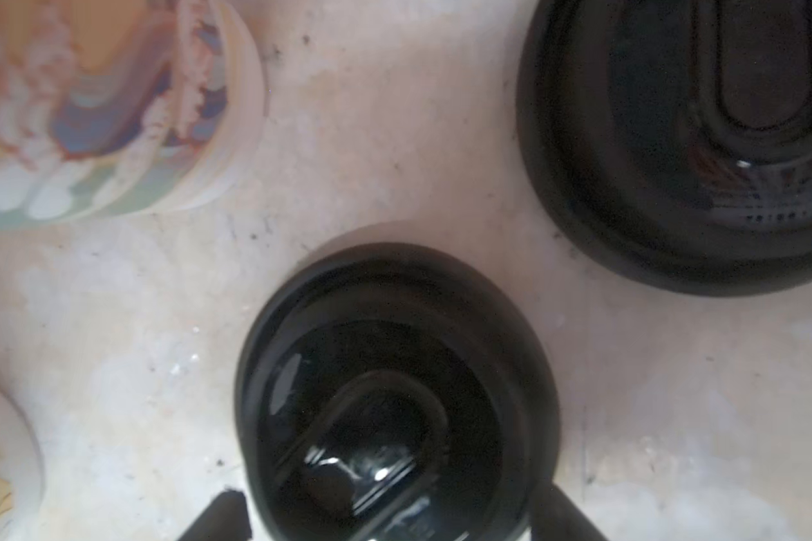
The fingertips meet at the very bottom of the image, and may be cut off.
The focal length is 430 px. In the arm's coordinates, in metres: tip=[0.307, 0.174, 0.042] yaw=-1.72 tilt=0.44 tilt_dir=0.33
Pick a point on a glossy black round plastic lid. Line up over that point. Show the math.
Glossy black round plastic lid: pixel (398, 419)
Going straight down, the gripper lands at: (396, 496)
Offset right in the image ≈ 0.000 m
Offset up in the image ≈ 0.018 m
Image right, in the arm's axes = (cos(yaw), sin(yaw)) = (cos(-1.72), sin(-1.72)) = (-0.149, -0.989)
Image up, in the arm's axes = (-sin(yaw), cos(yaw)) = (0.989, -0.149)
Move = offset right × image right + offset up × image up = 0.000 × (-0.149, -0.989) + 0.018 × (0.989, -0.149) = (0.018, -0.003) m
New position = tip + move = (0.307, 0.174) + (0.018, -0.003) = (0.325, 0.171) m
Distance to move = √(0.018² + (-0.003)²) = 0.018 m
Lined up before moving (within 0.02 m)? 0.018 < 0.02, so yes
